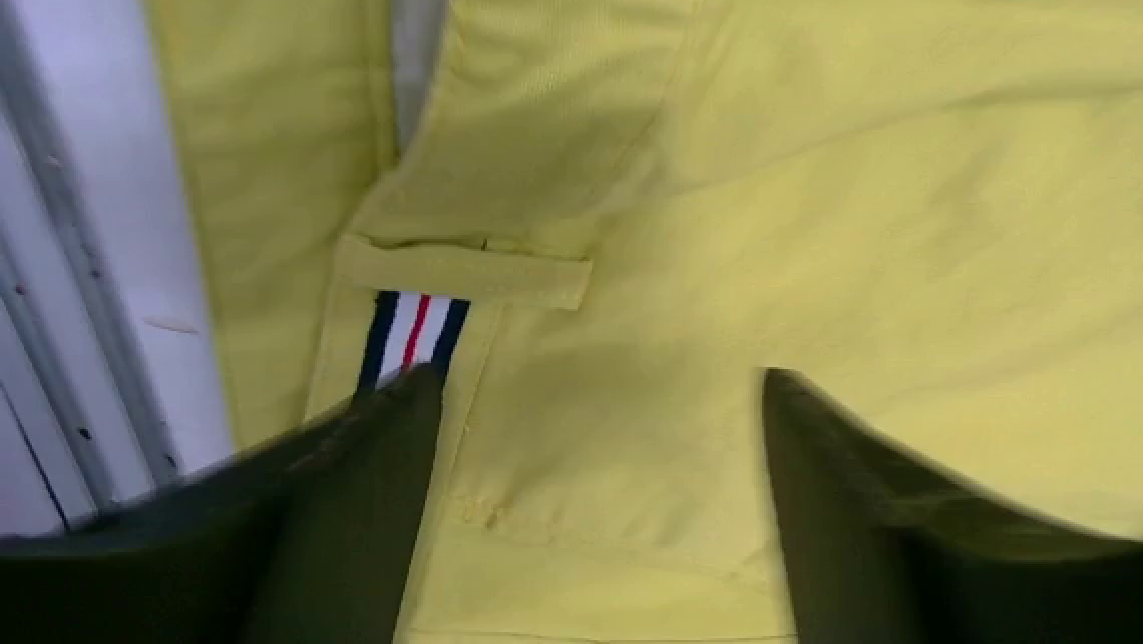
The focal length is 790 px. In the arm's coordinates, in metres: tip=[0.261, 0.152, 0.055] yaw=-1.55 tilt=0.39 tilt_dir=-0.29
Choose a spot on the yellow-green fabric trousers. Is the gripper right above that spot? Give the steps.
Yellow-green fabric trousers: pixel (889, 105)
Spot straight below the gripper: (586, 302)
Offset right in the picture: about 0.058 m
Offset up in the picture: about 0.046 m
Picture right, in the arm's axes = (cos(yaw), sin(yaw)) = (cos(-1.55), sin(-1.55)) = (0.021, -1.000)
Picture up, in the arm's axes = (-sin(yaw), cos(yaw)) = (1.000, 0.021)
Move = offset right * picture right + offset up * picture up = 0.058 * (0.021, -1.000) + 0.046 * (1.000, 0.021) = (0.047, -0.057) m
Target = tip + move = (0.261, 0.152) + (0.047, -0.057) = (0.308, 0.095) m
Distance to move = sqrt(0.047^2 + (-0.057)^2) = 0.074 m
Lined up (within 0.02 m)? 0.074 >= 0.02, so no
